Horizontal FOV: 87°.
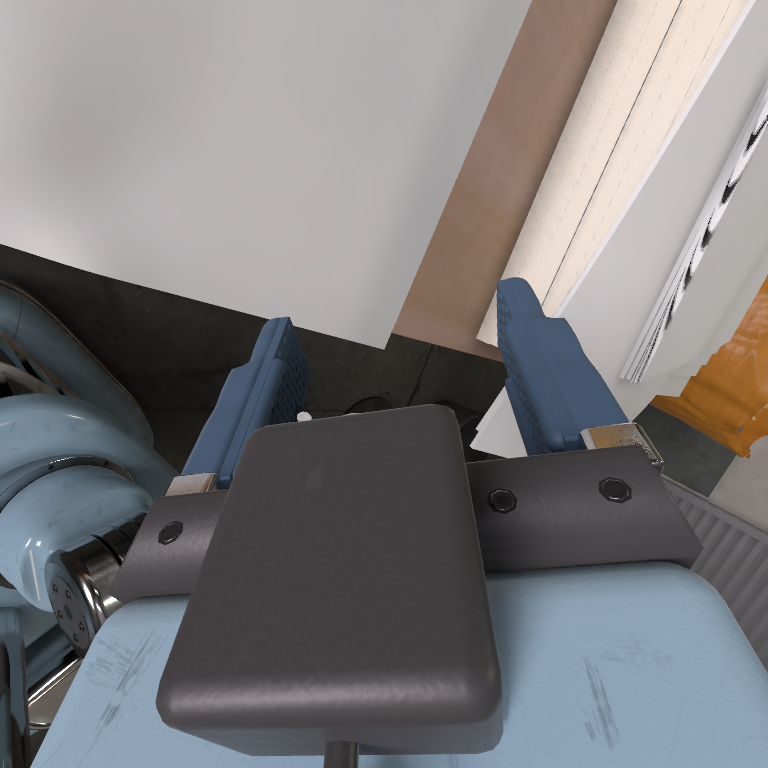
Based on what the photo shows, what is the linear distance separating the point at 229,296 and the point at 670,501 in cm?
28.3

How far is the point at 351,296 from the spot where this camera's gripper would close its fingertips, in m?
0.21

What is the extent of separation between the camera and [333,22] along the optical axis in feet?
0.83

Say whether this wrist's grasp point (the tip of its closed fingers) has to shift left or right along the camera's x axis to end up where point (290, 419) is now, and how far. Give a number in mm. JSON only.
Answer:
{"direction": "left", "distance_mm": 37}

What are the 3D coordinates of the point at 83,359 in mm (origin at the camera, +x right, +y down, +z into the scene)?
(-587, -48, 782)

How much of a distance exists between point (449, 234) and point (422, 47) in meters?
0.15

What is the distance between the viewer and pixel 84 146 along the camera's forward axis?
20.3cm

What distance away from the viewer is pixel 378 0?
0.27 m

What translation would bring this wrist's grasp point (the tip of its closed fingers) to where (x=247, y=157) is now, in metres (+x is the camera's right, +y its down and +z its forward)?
(-0.092, -0.124, 0.099)

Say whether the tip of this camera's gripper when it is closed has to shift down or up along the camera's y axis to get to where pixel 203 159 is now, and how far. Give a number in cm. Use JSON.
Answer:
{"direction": "up", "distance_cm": 11.4}

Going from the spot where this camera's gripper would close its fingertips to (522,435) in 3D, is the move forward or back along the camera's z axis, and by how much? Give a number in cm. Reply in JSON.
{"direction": "back", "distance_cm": 3.8}

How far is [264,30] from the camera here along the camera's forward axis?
23.3 cm

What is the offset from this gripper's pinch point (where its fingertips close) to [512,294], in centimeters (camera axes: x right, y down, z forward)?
(3.8, -0.8, -2.4)

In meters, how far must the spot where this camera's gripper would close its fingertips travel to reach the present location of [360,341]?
0.23

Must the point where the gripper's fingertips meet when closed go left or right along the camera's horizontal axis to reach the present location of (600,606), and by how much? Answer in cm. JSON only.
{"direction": "right", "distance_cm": 2.4}

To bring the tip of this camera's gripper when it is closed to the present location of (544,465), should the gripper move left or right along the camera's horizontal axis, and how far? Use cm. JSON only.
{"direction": "right", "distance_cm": 2.4}

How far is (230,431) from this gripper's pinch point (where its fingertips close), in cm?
7.5

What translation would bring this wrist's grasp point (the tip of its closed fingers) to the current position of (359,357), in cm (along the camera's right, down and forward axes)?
(-9.3, -7.5, 129.3)

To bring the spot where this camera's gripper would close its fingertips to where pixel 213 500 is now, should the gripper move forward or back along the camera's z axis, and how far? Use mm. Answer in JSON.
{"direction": "back", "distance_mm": 78}

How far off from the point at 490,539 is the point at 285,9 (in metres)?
0.31
